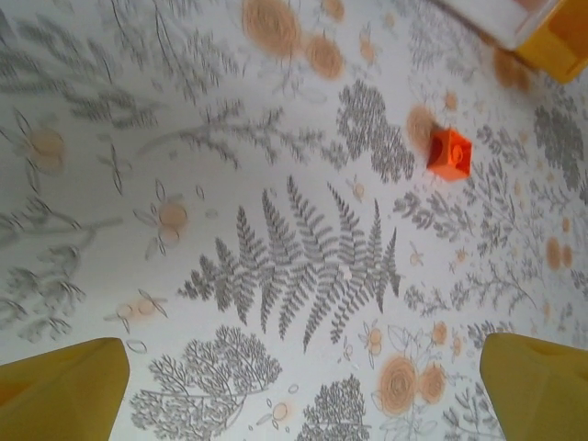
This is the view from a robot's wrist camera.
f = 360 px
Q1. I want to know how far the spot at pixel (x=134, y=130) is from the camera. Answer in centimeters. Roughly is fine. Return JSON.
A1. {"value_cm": 16}

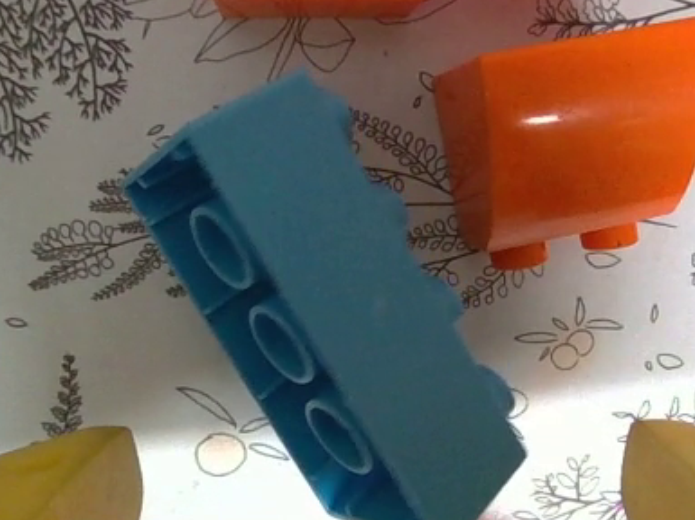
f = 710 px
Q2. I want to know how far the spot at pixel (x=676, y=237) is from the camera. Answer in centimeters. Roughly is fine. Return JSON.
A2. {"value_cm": 13}

